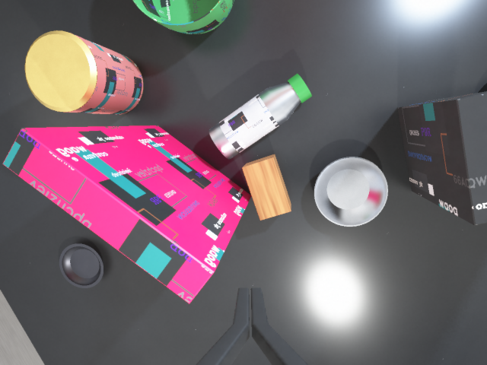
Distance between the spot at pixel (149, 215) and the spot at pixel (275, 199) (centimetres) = 19 cm
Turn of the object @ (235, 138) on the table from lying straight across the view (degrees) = 35°
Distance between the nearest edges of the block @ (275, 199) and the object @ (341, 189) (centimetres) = 3 cm
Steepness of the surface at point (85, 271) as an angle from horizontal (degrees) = 0°
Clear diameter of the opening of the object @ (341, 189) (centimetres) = 8 cm
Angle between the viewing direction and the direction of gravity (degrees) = 13°
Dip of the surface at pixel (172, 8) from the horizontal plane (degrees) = 0°
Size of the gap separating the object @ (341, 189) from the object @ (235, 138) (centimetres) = 7 cm
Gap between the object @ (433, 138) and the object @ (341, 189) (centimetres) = 3 cm
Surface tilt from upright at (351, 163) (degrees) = 45°
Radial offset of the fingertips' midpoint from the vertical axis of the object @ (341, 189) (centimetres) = 9 cm
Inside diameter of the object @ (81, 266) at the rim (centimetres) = 6 cm
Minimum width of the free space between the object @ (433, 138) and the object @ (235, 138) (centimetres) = 10 cm
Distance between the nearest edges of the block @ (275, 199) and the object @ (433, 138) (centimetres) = 14 cm
